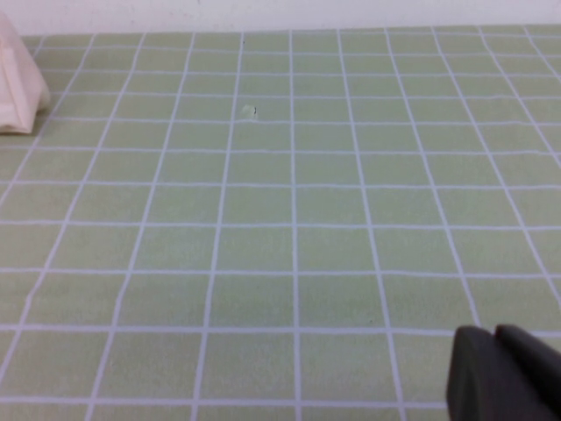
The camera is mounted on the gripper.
Distance between the surface at (243, 403) and the surface at (266, 396) please
[millimetres] A rough figure will do. Use a full sentence.
=> The distance from the surface at (243, 403) to the surface at (266, 396) is 12 millimetres.
Do you think the surface at (266, 396) or the surface at (195, 239) is closer to the camera? Use a full sentence.
=> From the camera's viewpoint, the closer of the surface at (266, 396) and the surface at (195, 239) is the surface at (266, 396).
Which is more close to camera, the surface at (521, 320) or the surface at (485, 178)? Use a full sentence.
=> The nearer to the camera, of the surface at (521, 320) and the surface at (485, 178), is the surface at (521, 320).
I'd like the distance from the camera to the surface at (493, 291). [millimetres] A rough figure will do. Use a full sentence.
=> The z-distance from the camera to the surface at (493, 291) is 308 millimetres.
Between the surface at (550, 237) and the surface at (243, 403), what's closest to the camera? Use a full sentence.
=> Comparing the surface at (550, 237) and the surface at (243, 403), the smaller distance from the camera belongs to the surface at (243, 403).
Estimate the distance that separates the surface at (521, 320) and the surface at (485, 178). [millimetres] A rough figure will do. Use a full sentence.
=> The distance separating the surface at (521, 320) and the surface at (485, 178) is roughly 123 millimetres.
